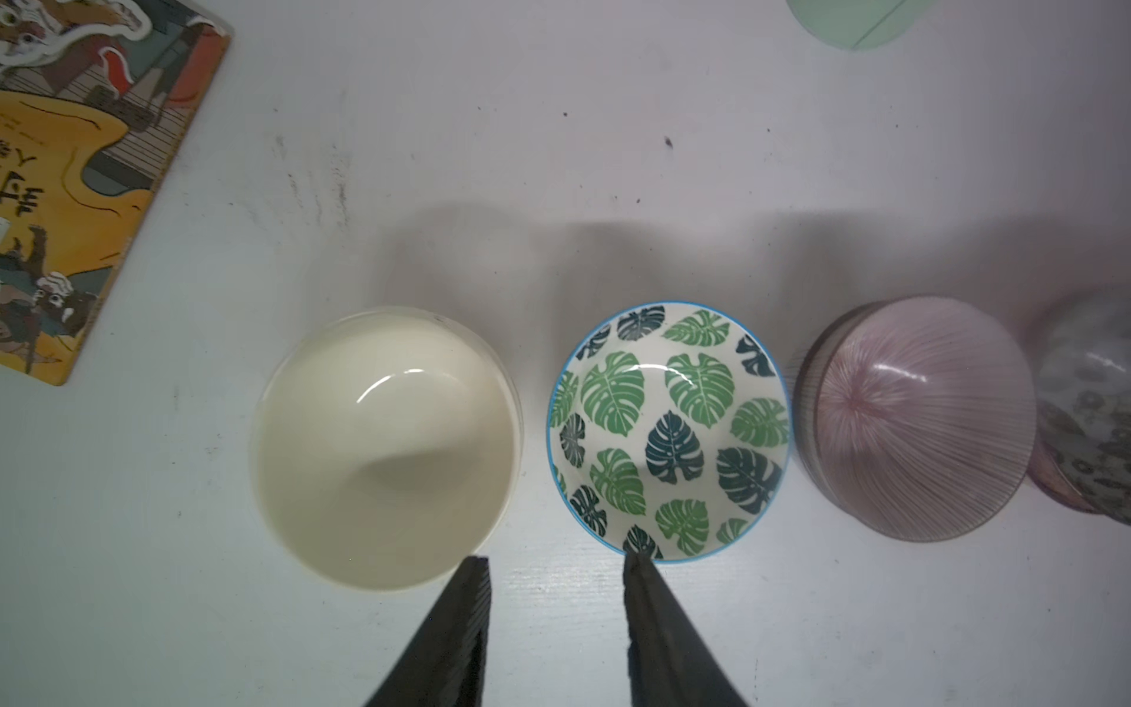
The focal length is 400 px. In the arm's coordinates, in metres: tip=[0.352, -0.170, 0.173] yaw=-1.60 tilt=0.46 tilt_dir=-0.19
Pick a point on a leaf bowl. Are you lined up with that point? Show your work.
Leaf bowl: at (669, 428)
Going straight down, the gripper lands at: (542, 459)
Gap right in the image ≈ 0.079 m
Gap up in the image ≈ 0.003 m
Image right, in the arm's axes = (cos(yaw), sin(yaw)) = (cos(-1.60), sin(-1.60)) = (-0.029, -1.000)
Image up, in the arm's axes = (-sin(yaw), cos(yaw)) = (1.000, -0.029)
Move = gap right * image right + gap up * image up = 0.079 * (-0.029, -1.000) + 0.003 * (1.000, -0.029) = (0.001, -0.079) m
Target = tip + move = (0.352, -0.170) + (0.001, -0.079) = (0.353, -0.249) m
Distance to move = sqrt(0.001^2 + (-0.079)^2) = 0.079 m
Lined up (within 0.02 m)? 0.079 >= 0.02, so no
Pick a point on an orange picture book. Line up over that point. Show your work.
Orange picture book: at (108, 67)
Going straight down, the gripper lands at: (542, 459)
Gap right in the image ≈ -0.257 m
Gap up in the image ≈ 0.207 m
Image right, in the arm's axes = (cos(yaw), sin(yaw)) = (cos(-1.60), sin(-1.60)) = (-0.029, -1.000)
Image up, in the arm's axes = (-sin(yaw), cos(yaw)) = (1.000, -0.029)
Move = gap right * image right + gap up * image up = -0.257 * (-0.029, -1.000) + 0.207 * (1.000, -0.029) = (0.214, 0.251) m
Target = tip + move = (0.352, -0.170) + (0.214, 0.251) = (0.566, 0.081) m
Distance to move = sqrt(0.214^2 + 0.251^2) = 0.330 m
Lined up before moving (within 0.02 m)? 0.330 >= 0.02, so no
